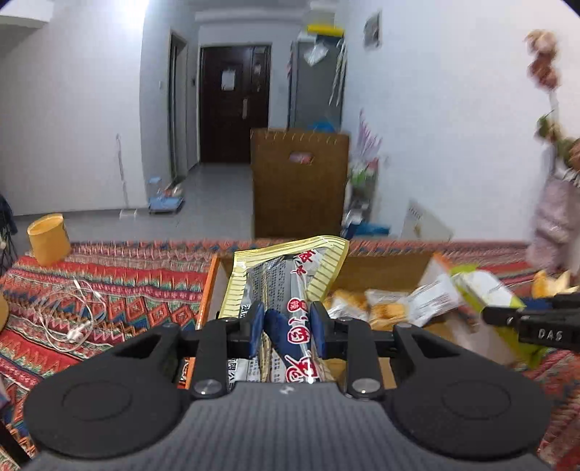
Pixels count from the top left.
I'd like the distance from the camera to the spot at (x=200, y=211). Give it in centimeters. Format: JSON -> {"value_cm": 261.9}
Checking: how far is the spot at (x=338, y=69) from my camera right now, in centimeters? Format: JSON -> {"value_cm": 241.1}
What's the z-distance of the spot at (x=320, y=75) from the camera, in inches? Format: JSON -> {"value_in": 96.4}
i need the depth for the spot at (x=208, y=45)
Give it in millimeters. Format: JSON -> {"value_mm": 3460}
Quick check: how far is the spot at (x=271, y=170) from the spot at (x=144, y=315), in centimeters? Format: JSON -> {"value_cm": 81.6}
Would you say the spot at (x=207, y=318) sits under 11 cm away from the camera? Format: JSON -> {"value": false}
